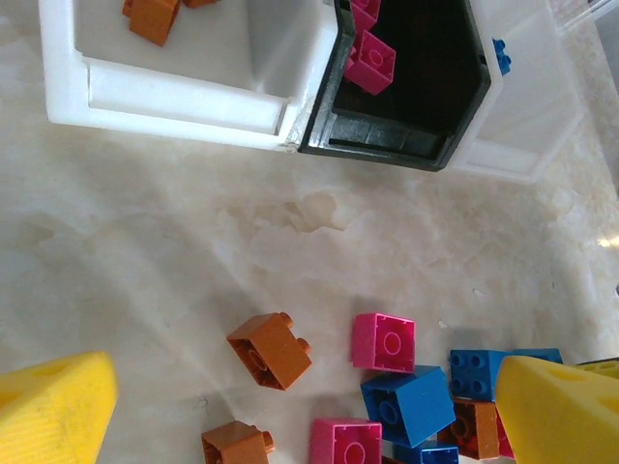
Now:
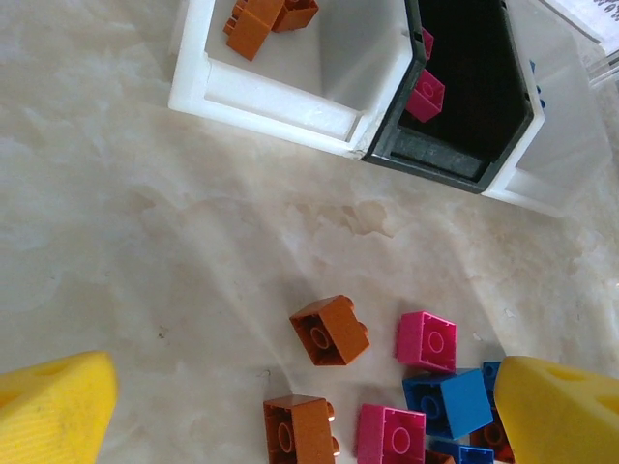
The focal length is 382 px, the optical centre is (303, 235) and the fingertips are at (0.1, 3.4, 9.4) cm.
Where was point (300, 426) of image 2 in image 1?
out of view
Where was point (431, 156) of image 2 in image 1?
[378, 137]
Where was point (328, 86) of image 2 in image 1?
[258, 67]
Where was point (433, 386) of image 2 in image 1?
[389, 392]
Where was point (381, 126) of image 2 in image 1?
[313, 113]
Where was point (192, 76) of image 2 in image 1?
[67, 83]
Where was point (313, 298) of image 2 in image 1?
[253, 312]
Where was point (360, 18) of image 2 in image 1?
out of view
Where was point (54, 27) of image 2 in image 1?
out of view
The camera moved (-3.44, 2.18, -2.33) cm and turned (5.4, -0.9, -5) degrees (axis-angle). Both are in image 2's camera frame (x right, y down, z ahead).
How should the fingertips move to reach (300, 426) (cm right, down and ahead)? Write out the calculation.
Same point in image 1: out of view, so can't triangulate
Estimated depth ≈ 16.9 cm
Right of the camera ≈ -0.1 cm
Down from the camera ≈ 8.6 cm
From the fingertips = (right, down, depth) − fingertips = (-0.1, 8.6, 16.9) − (0.1, 3.4, 9.4) = (-0.2, 5.2, 7.5) cm
Between the fingers? no
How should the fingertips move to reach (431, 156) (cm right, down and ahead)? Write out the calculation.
Same point in image 1: (378, 137)
Lens distortion: small
Corrected for the turn = (378, 137) rotated by (-5.4, 0.9, 5) degrees = (389, 181)
Disparity in x = 389 − 431 = -42 px
Pixels from centre = 389 − 303 = 86 px
Depth = (focal length × move right − pixels from centre × move ahead) / disparity = (382 × (-3.44) − 86 × (-2.33)) / (-42) = (-1314.08 − (-200.38)) / (-42) = -1113.7 / (-42) = 26.5 cm
Right of the camera = (x − centre x) × depth / focal length = (431 − 303) × 26.5 / 382 = 8.9 cm
Down from the camera = (y − centre y) × depth / focal length = (156 − 235) × 26.5 / 382 = -5.5 cm
From the fingertips = (right, down, depth) − fingertips = (8.9, -5.5, 26.5) − (0.1, 3.4, 9.4) = (8.8, -8.9, 17.1) cm
Between the fingers? no
